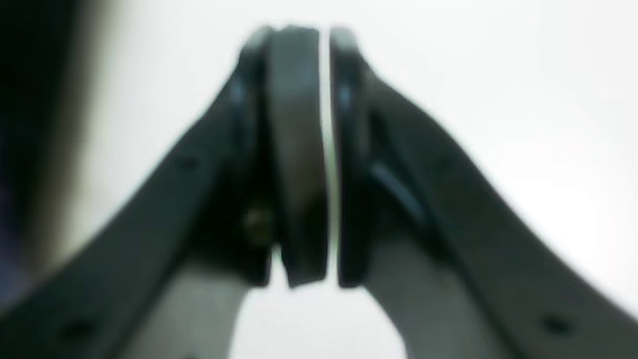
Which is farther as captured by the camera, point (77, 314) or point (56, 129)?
point (56, 129)

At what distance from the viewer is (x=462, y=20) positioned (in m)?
0.216

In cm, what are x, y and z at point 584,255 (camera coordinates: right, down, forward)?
(9.4, 2.6, 22.0)

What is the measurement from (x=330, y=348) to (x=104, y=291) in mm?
149

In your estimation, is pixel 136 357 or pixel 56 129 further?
pixel 56 129

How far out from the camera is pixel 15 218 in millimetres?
191

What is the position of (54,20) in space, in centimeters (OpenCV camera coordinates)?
(-8.5, -5.1, 19.4)

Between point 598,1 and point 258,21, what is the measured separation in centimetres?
12.8

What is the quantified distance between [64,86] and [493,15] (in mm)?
150

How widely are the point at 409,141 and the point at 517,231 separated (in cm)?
2.2

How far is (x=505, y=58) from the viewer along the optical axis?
0.716 feet

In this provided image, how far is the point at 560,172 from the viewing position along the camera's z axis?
8.65 inches

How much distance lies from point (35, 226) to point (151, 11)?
77mm

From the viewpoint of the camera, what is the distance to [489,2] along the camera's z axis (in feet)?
0.716

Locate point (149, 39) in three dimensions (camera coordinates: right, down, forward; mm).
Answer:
(-56, -46, 199)

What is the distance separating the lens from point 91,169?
19.4 cm

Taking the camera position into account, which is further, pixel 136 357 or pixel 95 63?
pixel 95 63

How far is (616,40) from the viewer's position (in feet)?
0.738

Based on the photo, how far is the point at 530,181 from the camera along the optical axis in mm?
218

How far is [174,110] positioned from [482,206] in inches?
5.63

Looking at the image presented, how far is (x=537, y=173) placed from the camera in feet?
0.717
